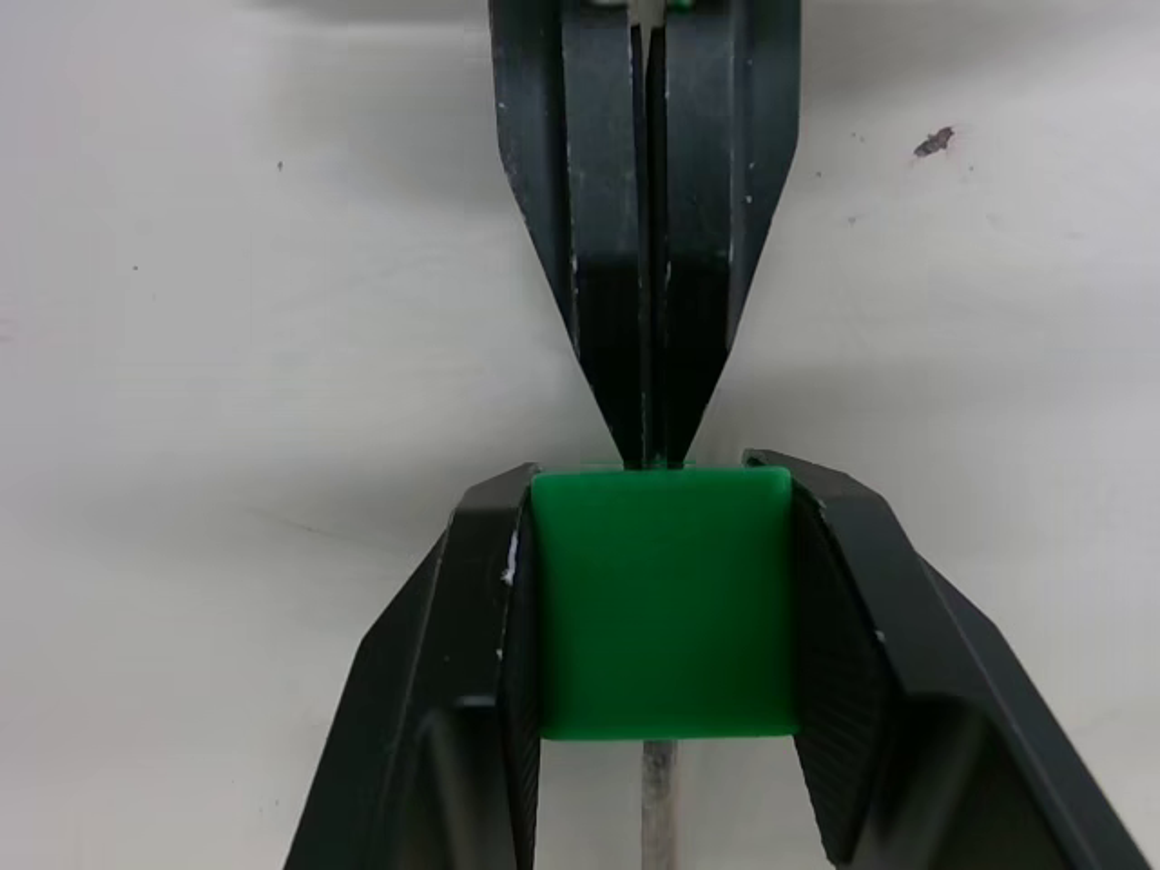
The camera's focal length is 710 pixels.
1. How wide should I open the fingers to get around the dark green cube, in cm?
2.7 cm
